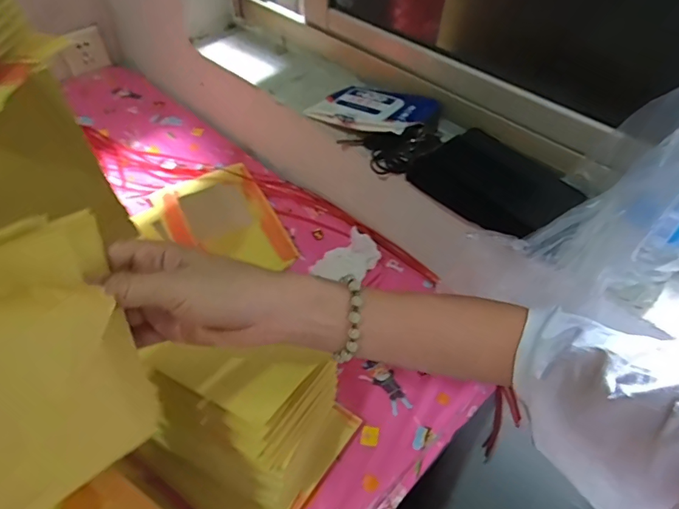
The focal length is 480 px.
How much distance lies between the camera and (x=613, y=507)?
0.338 meters

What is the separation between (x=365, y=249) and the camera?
2.215 feet

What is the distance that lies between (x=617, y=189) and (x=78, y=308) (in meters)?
0.461

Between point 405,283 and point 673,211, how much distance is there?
32.8cm

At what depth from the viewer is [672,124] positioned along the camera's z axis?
43.3cm

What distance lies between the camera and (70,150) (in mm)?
433

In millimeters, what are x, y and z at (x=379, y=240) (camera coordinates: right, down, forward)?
(59, -21, 713)

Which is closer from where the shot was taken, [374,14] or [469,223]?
[469,223]

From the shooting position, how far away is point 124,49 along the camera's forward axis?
1.038 m

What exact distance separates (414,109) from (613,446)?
0.465 m

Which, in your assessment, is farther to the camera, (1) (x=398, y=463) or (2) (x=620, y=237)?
(1) (x=398, y=463)

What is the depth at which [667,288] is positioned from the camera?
0.482 metres

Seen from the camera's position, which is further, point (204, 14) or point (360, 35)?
point (204, 14)

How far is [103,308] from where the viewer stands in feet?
0.858

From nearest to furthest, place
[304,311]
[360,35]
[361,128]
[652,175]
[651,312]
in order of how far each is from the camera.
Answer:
[304,311], [652,175], [651,312], [361,128], [360,35]

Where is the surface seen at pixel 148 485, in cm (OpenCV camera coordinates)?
(-19.0, 23.0, 48.0)

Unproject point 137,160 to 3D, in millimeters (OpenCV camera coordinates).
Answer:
(-348, -163, 842)

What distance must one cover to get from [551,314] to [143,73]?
993 millimetres

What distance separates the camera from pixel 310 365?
401mm

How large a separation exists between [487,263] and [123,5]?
87.9cm

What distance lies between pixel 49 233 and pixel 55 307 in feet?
0.128

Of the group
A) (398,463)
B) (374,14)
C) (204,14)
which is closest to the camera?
(398,463)

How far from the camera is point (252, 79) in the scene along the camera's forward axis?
2.534 ft
